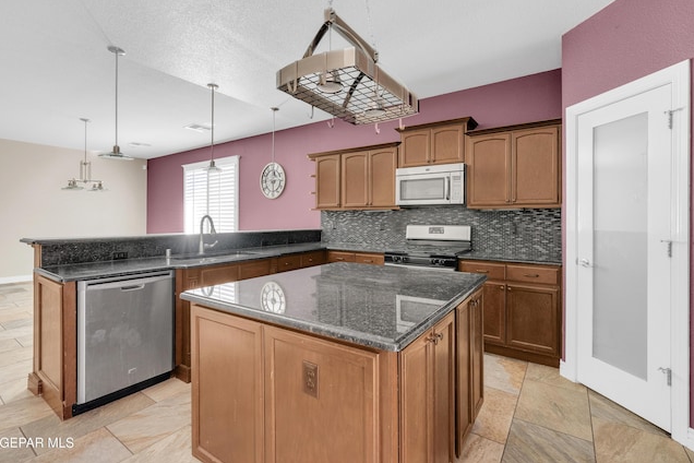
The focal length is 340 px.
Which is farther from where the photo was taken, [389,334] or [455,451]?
[455,451]

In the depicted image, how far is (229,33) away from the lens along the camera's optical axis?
9.32ft

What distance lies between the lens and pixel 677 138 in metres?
2.08

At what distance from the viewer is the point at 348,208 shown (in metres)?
4.68

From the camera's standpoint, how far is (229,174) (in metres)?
6.86

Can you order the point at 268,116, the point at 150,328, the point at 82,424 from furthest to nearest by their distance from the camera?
the point at 268,116, the point at 150,328, the point at 82,424

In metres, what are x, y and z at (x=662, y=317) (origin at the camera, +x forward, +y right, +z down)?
(2.17, 2.00, 0.54)

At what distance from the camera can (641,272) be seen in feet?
7.67

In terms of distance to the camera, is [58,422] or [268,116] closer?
[58,422]

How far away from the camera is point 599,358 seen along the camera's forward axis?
8.66ft

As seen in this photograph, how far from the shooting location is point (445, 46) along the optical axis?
312cm

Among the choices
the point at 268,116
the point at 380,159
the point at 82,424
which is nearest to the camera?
the point at 82,424

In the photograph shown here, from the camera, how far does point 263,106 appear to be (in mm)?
4661

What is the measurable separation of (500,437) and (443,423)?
2.82ft

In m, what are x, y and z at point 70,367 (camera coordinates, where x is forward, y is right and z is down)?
(2.30, -1.85, 0.91)

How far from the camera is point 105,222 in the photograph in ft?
26.4

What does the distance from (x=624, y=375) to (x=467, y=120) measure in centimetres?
263

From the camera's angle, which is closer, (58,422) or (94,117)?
(58,422)

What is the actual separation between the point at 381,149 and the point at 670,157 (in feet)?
9.21

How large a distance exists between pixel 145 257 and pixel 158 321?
2.78 feet

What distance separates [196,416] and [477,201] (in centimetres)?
312

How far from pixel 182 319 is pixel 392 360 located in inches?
92.5

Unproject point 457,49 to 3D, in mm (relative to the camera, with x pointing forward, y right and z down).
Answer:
(3185, 1027, -1686)
